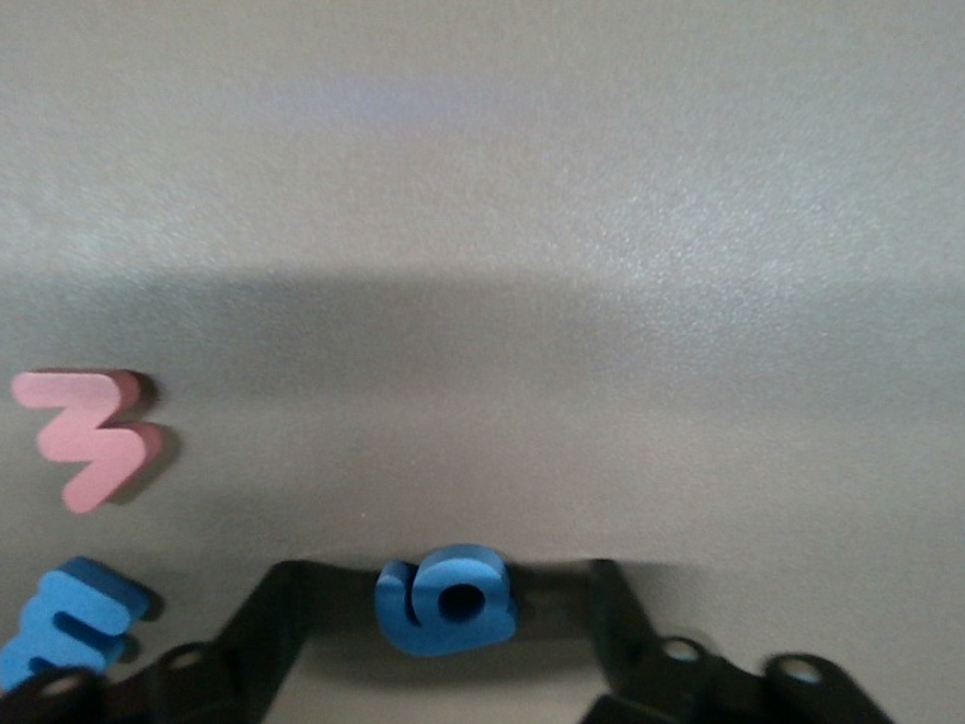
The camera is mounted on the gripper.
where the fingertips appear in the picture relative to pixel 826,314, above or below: below
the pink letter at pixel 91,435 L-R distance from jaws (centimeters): 8.3 to the left
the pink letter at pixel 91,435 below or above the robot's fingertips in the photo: above
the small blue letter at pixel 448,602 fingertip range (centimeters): 1.9
